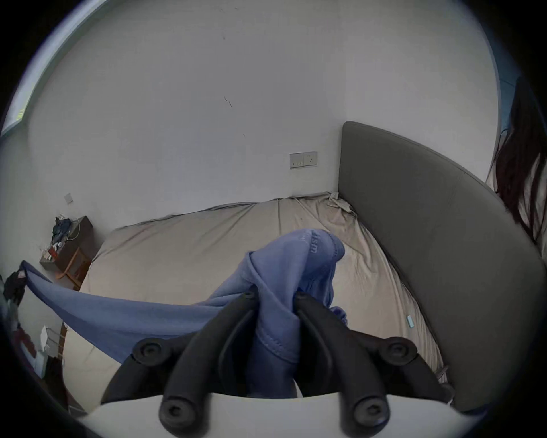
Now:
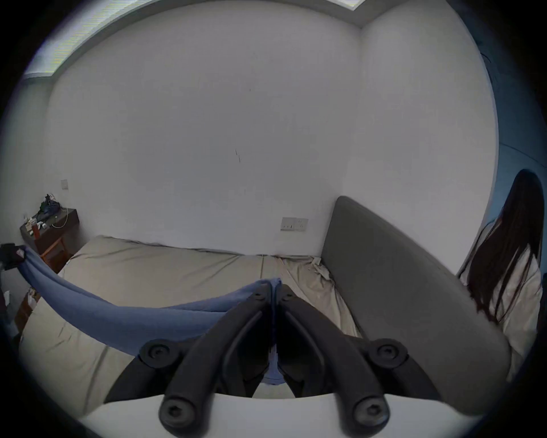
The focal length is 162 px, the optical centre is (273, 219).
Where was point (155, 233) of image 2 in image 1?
[166, 206]
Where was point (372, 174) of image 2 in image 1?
[374, 93]
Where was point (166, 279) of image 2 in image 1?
[184, 245]
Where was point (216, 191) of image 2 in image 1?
[215, 143]
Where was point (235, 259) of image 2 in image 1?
[249, 208]
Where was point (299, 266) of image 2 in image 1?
[317, 203]
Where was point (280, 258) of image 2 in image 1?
[296, 198]
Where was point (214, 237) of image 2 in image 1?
[224, 191]
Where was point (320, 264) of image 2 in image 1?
[339, 198]
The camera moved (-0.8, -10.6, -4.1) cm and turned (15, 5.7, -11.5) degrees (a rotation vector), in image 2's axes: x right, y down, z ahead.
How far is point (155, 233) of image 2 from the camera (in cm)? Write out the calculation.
In image 1: (166, 206)
Lens distortion: too large to triangulate
Estimated depth ~ 96.4 cm
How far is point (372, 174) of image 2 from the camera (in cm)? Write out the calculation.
In image 1: (374, 93)
Lens distortion: too large to triangulate
Estimated depth ~ 73.3 cm
